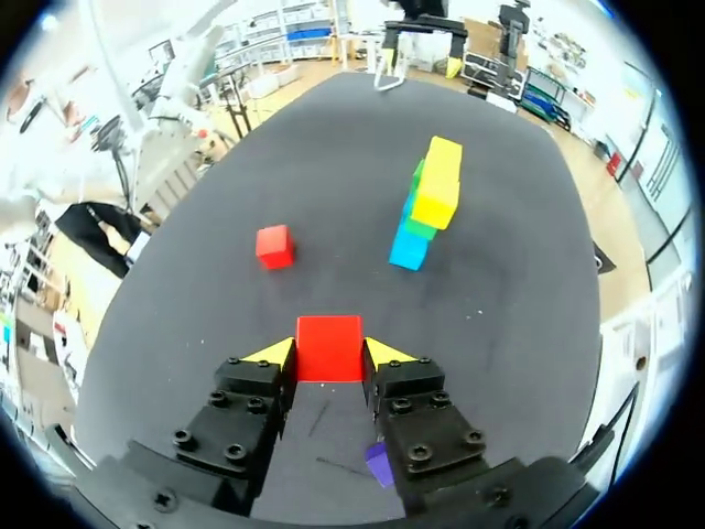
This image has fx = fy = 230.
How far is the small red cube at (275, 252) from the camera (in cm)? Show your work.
Real size ≈ 4.1 cm
Opposite edges: (270, 227), (278, 267)
Size in pixels = √((278 - 270)² + (267 - 227)²) = 41 px
Distance from the camera = focal length · real size / size in pixels = 230 · 4.1 / 41 = 23.0 cm
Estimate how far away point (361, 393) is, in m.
0.169
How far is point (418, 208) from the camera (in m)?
0.168
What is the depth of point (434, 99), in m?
0.426
